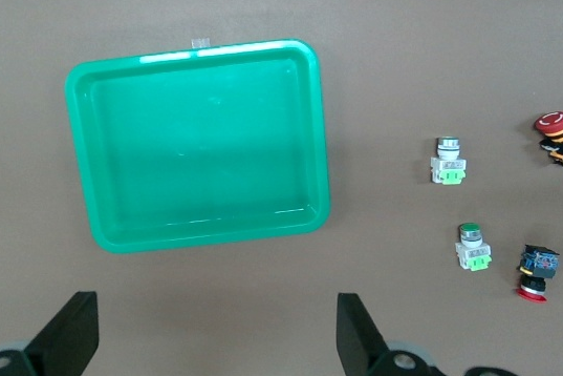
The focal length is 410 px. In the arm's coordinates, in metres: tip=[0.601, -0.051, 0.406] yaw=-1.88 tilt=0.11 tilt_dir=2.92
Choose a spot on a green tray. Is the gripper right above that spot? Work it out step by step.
Green tray: pixel (198, 144)
Spot straight below the gripper: (234, 134)
Offset right in the image ≈ -0.050 m
Offset up in the image ≈ -0.013 m
Image right, in the arm's axes = (cos(yaw), sin(yaw)) = (cos(-1.88), sin(-1.88)) = (-0.304, -0.953)
Image up, in the arm's axes = (-sin(yaw), cos(yaw)) = (0.953, -0.304)
Move = offset right * image right + offset up * image up = -0.050 * (-0.304, -0.953) + (-0.013) * (0.953, -0.304) = (0.003, 0.052) m
New position = tip + move = (0.601, -0.051) + (0.003, 0.052) = (0.604, 0.001) m
Length of the move = sqrt(0.003^2 + 0.052^2) = 0.052 m
Lined up (within 0.02 m)? 0.052 >= 0.02, so no
